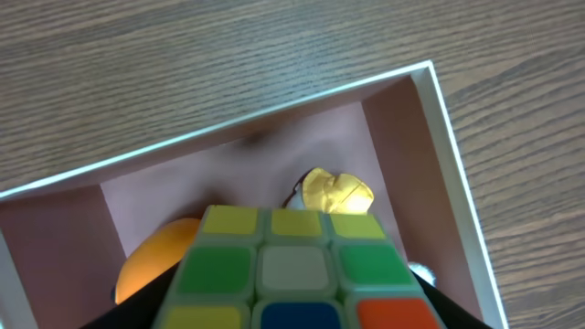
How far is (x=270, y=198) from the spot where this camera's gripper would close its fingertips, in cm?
11.3

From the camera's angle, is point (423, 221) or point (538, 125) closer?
point (423, 221)

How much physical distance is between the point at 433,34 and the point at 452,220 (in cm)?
14.4

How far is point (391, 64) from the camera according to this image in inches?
8.21

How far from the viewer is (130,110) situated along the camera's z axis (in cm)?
19.9

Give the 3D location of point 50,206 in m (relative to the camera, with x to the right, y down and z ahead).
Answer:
(-0.119, 0.020, 0.143)

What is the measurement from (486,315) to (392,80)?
114 mm

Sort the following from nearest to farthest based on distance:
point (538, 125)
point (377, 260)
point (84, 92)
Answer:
point (377, 260), point (84, 92), point (538, 125)

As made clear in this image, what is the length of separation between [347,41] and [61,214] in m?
0.200

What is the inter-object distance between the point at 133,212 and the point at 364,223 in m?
0.172

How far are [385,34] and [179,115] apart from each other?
153 mm

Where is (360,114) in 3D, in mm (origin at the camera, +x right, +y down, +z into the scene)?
(47, -36, 208)

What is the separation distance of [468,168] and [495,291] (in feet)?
0.370

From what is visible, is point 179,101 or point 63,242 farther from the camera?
point 179,101

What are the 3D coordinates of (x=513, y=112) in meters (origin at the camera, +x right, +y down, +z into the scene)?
(0.162, -0.039, 0.216)

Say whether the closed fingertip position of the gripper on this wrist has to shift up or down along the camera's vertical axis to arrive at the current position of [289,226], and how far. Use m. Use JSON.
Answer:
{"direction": "up", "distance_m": 0.017}

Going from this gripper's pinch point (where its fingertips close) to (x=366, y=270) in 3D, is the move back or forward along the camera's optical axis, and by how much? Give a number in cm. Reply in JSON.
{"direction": "back", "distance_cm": 2.6}

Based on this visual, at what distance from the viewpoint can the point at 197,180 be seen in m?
0.202

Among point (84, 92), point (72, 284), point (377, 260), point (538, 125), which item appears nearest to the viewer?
point (377, 260)

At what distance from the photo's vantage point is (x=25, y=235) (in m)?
0.127

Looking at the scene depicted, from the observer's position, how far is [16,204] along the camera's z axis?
125mm

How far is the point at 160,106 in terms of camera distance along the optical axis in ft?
0.656

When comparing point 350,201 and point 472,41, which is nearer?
point 350,201

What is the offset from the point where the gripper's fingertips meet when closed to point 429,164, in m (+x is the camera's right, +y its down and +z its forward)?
(0.063, -0.034, 0.042)

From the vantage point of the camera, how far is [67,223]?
0.152m

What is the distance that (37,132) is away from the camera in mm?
196

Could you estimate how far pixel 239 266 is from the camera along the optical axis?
0.068 m
